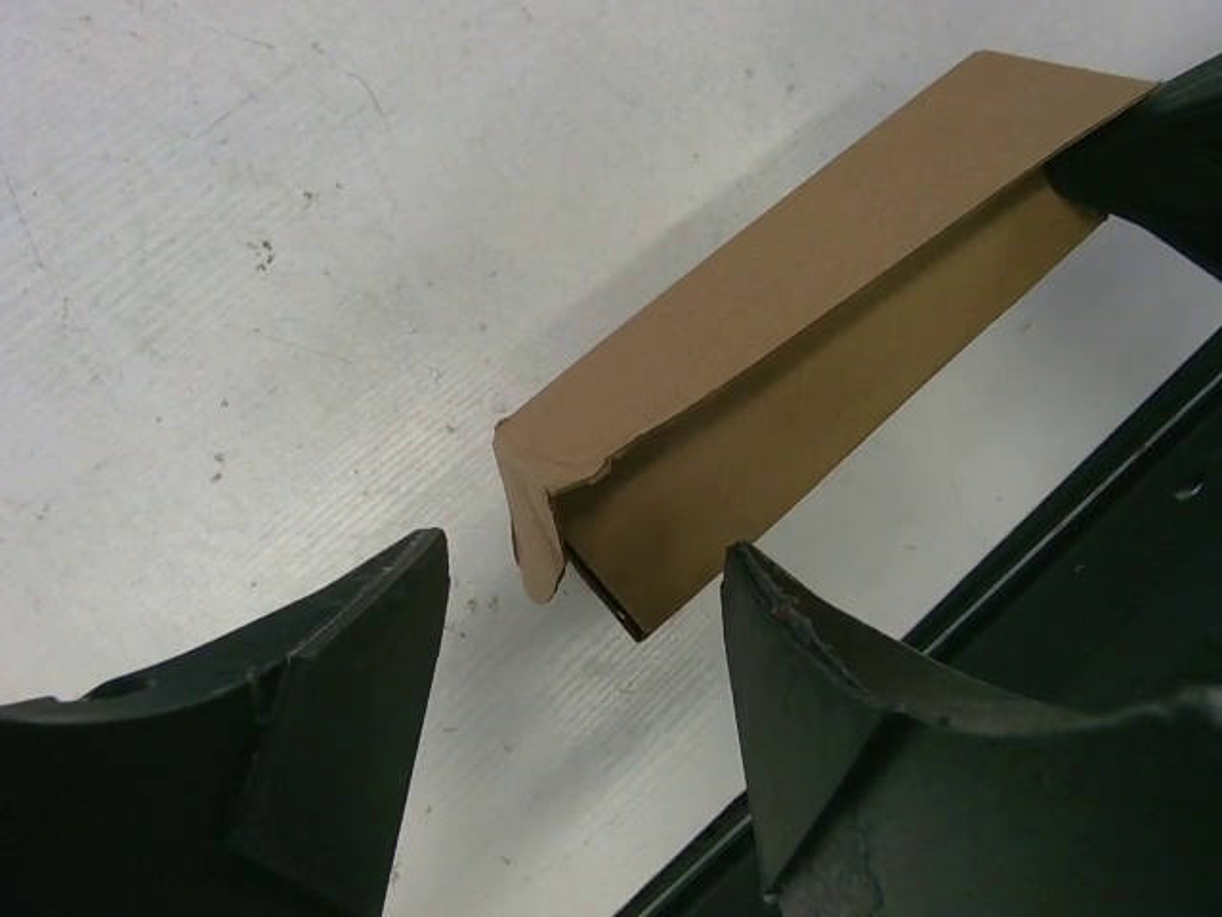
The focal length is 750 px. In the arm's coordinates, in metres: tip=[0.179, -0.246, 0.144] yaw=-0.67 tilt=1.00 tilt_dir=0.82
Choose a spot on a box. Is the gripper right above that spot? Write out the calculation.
Box: at (766, 425)
Where the gripper would land: (565, 552)
Offset right in the image: about 0.052 m
Offset up in the image: about 0.034 m
Image right, in the arm's axes = (cos(yaw), sin(yaw)) = (cos(-0.67), sin(-0.67)) = (0.784, -0.621)
Image up, in the arm's axes = (-sin(yaw), cos(yaw)) = (0.621, 0.784)
Move = offset right * image right + offset up * image up = 0.052 * (0.784, -0.621) + 0.034 * (0.621, 0.784) = (0.062, -0.006) m
New position = tip + move = (0.179, -0.246) + (0.062, -0.006) = (0.241, -0.252) m
Distance to move = sqrt(0.062^2 + (-0.006)^2) = 0.062 m
Lined up (within 0.02 m)? 0.062 >= 0.02, so no
